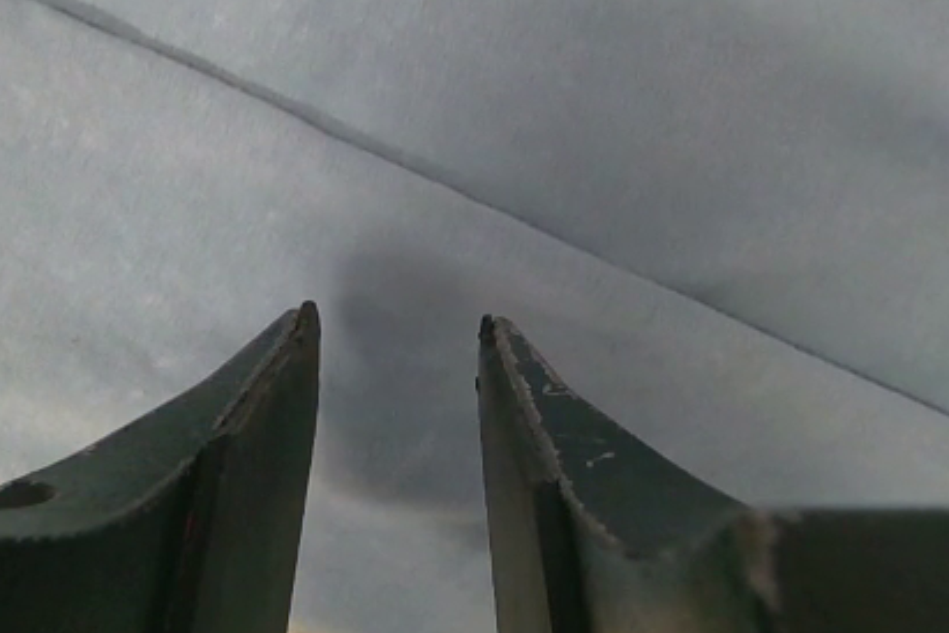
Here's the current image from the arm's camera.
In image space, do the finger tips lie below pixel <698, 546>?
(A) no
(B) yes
A
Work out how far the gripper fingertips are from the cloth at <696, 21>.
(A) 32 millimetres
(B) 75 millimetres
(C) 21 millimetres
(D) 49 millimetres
B
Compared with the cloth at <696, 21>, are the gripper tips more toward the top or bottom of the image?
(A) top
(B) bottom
B
